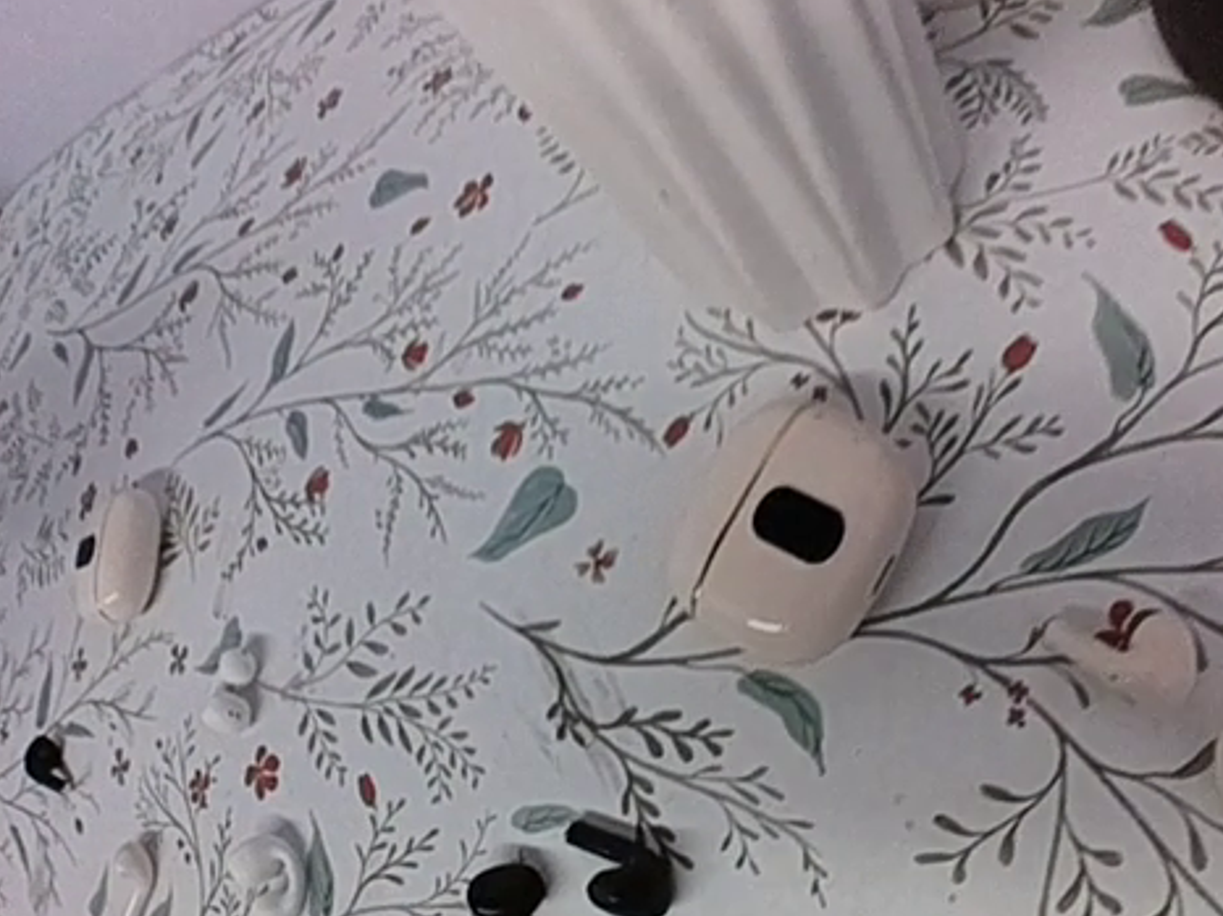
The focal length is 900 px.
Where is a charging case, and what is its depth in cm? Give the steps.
Location: (791, 536)
Edge pixels: (735, 644), (853, 418)
Size in the image = √((853 − 735)² + (644 − 418)²) = 255 px
Real size ≈ 5.2 cm
Depth = focal length × real size / size in the image = 900 × 5.2 / 255 = 18.4 cm
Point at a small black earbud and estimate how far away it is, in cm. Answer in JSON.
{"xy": [633, 891], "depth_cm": 18.4}
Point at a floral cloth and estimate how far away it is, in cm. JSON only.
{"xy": [1205, 371], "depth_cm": 17.0}
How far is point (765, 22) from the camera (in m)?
0.123
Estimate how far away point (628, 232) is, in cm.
24.3
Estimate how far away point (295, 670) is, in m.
0.255
